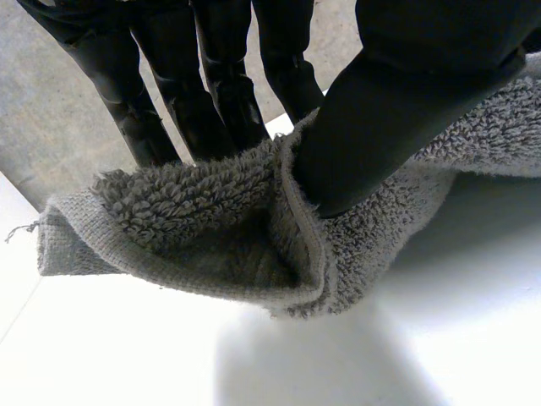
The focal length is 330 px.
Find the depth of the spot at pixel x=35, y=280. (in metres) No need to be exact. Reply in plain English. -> The spot at pixel x=35, y=280 has a depth from the camera of 0.54 m.
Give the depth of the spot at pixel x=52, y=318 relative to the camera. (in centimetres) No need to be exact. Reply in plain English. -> The depth of the spot at pixel x=52, y=318 is 41 cm.
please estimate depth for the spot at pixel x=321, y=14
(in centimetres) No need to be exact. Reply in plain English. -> From the lens, the spot at pixel x=321, y=14 is about 70 cm away.
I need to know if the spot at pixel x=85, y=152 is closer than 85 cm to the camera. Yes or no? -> yes
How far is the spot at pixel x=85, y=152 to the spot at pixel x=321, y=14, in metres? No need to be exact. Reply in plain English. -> The distance separating the spot at pixel x=85, y=152 and the spot at pixel x=321, y=14 is roughly 0.56 m.
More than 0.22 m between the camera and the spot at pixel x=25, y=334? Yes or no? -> yes
